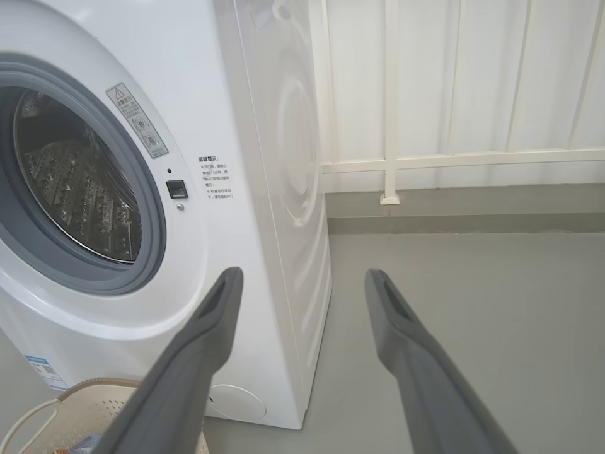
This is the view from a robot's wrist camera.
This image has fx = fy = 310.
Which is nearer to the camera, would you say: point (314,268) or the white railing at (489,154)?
The closer one is point (314,268).

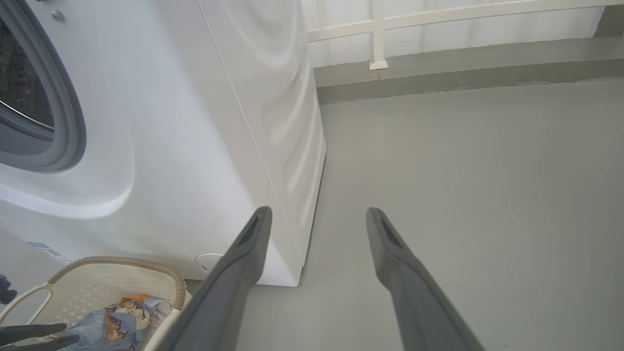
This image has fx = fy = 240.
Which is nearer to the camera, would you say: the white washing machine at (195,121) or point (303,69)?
The closer one is the white washing machine at (195,121).

